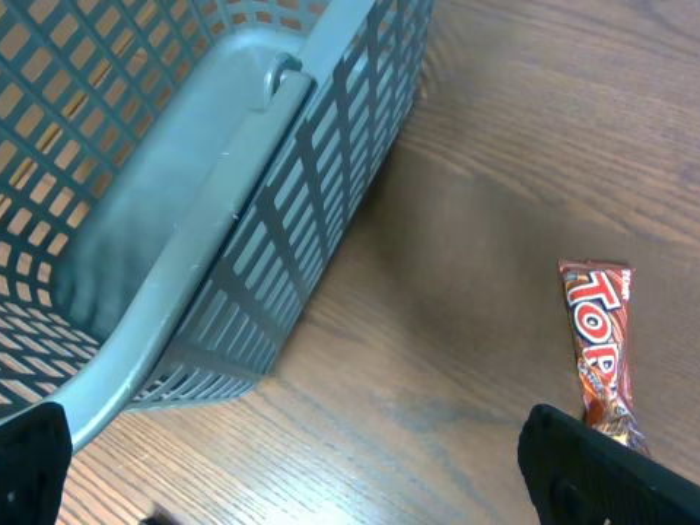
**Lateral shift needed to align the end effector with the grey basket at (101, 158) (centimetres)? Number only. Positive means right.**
-17.8

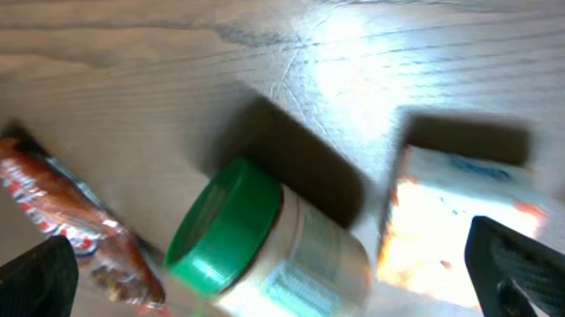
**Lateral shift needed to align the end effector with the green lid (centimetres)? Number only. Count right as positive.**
-1.7

